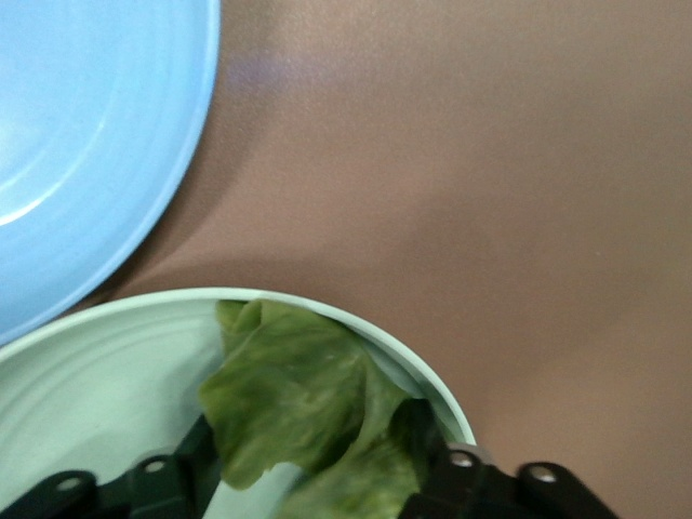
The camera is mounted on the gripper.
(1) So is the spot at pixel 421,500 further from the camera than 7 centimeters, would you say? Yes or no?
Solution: Yes.
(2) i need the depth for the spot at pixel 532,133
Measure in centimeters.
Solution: ~16.0 centimeters.
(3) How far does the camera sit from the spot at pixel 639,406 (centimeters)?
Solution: ~20.3 centimeters.
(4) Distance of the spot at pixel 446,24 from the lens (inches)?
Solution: ~5.7 inches.
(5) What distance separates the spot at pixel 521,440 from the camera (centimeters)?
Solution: ~19.1 centimeters.
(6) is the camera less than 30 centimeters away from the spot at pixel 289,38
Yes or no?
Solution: Yes.
